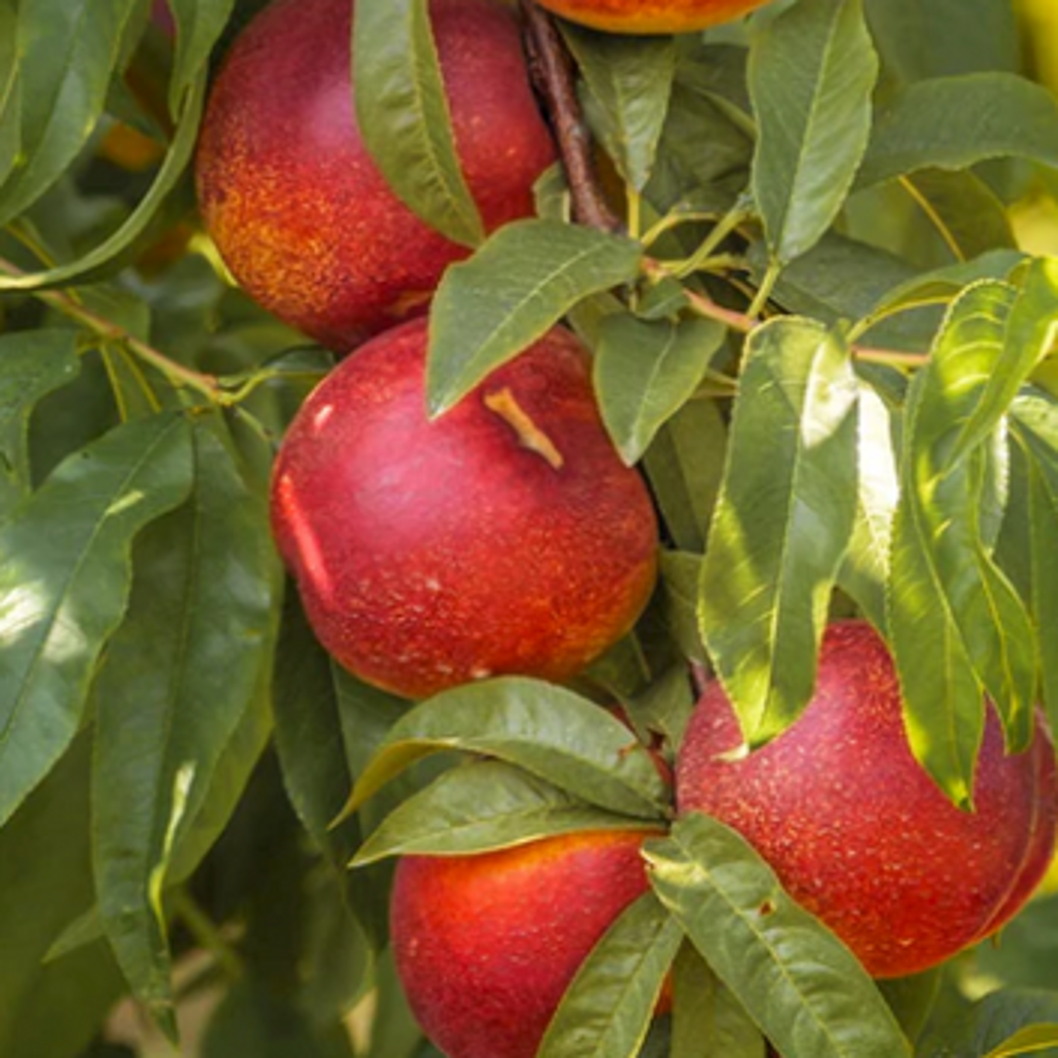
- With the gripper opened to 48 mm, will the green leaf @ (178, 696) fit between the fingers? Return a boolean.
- true
